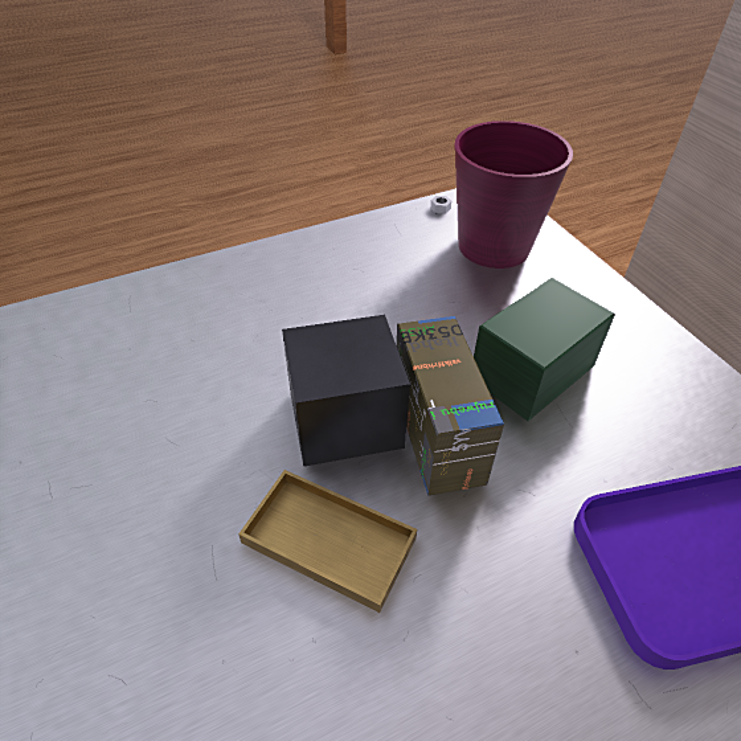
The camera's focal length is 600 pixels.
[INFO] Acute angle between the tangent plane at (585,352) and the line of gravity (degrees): 0 degrees
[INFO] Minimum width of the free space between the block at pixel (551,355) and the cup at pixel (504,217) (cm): 6.5 centimeters
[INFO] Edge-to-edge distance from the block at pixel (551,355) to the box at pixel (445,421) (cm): 1.6 centimeters
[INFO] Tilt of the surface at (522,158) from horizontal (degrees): 81 degrees
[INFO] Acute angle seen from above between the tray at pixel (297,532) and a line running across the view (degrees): 27 degrees
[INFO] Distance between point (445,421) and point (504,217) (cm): 20.3 centimeters
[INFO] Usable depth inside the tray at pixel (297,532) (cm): 0.8 centimeters
